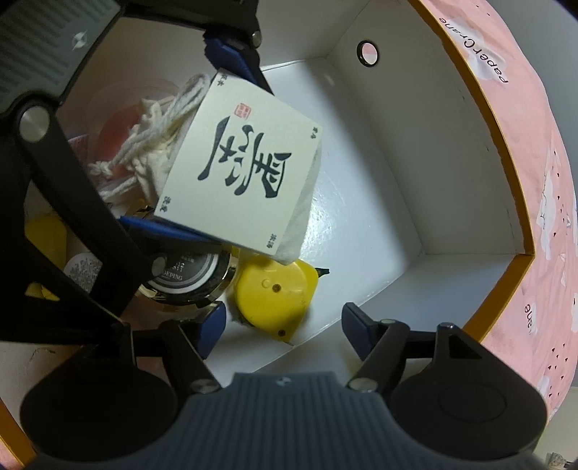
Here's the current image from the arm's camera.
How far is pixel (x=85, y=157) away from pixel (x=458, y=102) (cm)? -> ~25 cm
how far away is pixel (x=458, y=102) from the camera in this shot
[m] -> Around 0.13 m.
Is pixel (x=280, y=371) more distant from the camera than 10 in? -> no
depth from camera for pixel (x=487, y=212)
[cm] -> 15 cm.
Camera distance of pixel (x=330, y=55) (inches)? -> It's roughly 8 in from the lens.
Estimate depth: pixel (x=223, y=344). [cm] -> The camera is 17 cm from pixel (x=223, y=344).
